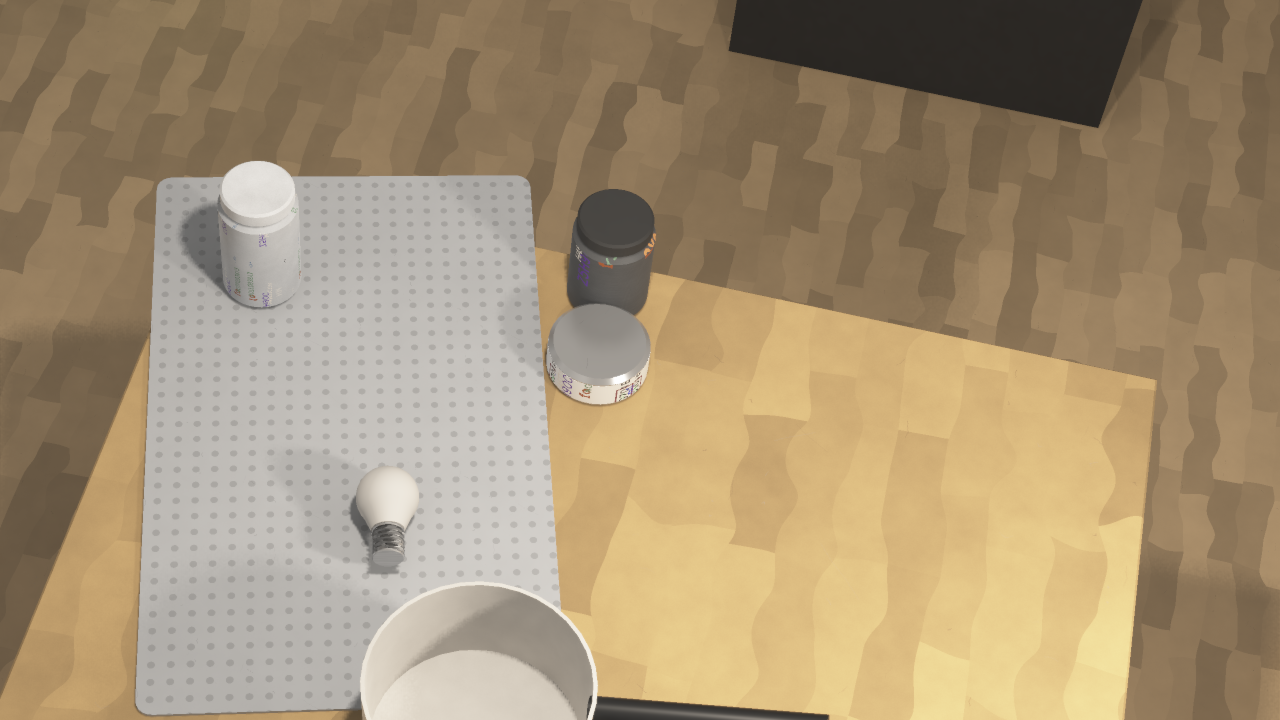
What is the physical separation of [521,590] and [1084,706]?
1.484ft

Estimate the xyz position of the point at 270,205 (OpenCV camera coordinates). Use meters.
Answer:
(-0.296, -0.124, 2.001)

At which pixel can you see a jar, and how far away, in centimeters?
[612,251], 203.9 centimeters

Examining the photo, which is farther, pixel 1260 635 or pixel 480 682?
pixel 1260 635

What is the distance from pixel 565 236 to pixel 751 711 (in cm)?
129.1

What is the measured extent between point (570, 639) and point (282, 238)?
1.409ft

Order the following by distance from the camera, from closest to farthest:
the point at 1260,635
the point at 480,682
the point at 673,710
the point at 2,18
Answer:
the point at 673,710 → the point at 480,682 → the point at 1260,635 → the point at 2,18

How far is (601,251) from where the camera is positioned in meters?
2.04

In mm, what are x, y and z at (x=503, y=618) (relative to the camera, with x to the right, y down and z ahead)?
(-102, 194, 1873)

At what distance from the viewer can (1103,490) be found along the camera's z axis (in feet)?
6.75

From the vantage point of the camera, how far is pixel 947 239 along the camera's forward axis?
9.973 ft

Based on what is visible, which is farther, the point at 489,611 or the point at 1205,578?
the point at 1205,578

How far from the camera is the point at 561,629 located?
1841 millimetres

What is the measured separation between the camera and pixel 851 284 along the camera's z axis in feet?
9.79

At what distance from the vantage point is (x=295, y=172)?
9.891 ft

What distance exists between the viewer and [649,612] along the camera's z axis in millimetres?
1952

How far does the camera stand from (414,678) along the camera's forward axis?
189.2cm

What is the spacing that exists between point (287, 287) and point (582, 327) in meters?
0.25
